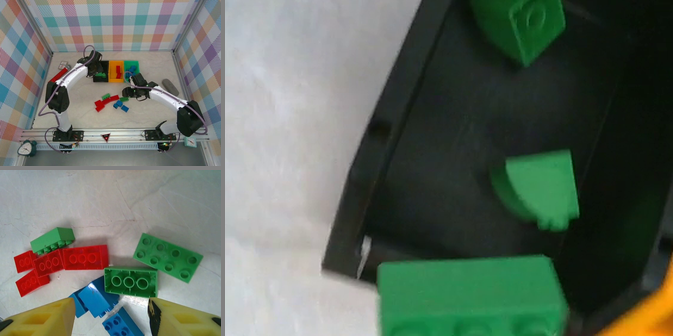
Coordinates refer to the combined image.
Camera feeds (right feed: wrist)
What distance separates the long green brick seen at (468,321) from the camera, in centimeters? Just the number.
9.3
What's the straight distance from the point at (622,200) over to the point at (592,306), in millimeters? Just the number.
48
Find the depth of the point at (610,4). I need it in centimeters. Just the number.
23.9
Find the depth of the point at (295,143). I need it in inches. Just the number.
8.8
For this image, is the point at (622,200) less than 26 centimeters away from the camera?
Yes.
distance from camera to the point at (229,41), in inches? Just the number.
8.8
